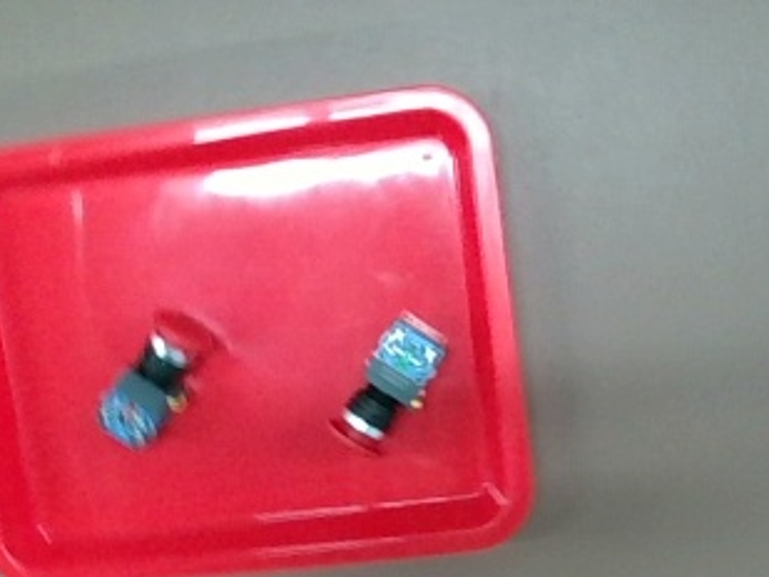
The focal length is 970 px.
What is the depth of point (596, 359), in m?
0.567
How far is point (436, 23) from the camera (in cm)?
54.5
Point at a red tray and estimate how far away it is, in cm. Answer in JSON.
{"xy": [309, 222], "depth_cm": 56.6}
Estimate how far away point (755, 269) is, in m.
0.552
